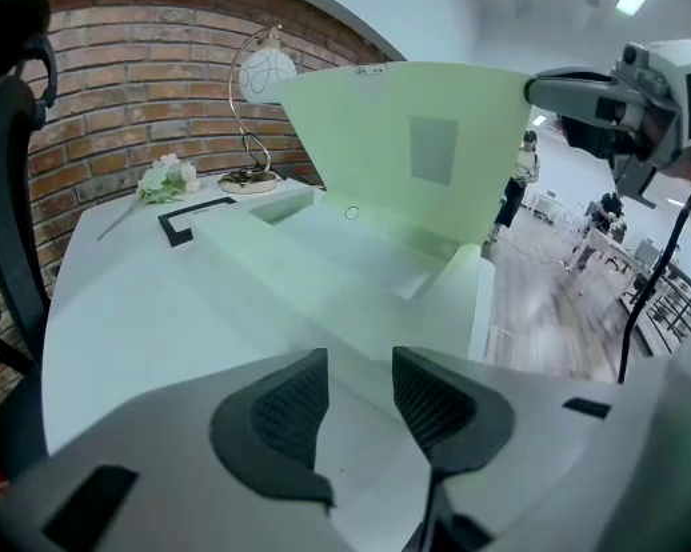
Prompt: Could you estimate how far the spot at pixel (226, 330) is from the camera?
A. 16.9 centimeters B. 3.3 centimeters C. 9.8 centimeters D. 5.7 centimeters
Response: A. 16.9 centimeters

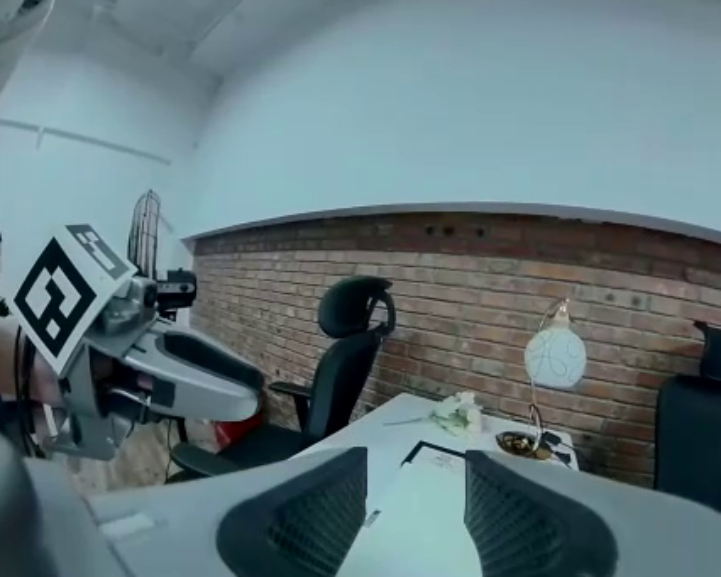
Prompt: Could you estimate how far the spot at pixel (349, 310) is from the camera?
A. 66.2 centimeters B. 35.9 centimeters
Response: A. 66.2 centimeters

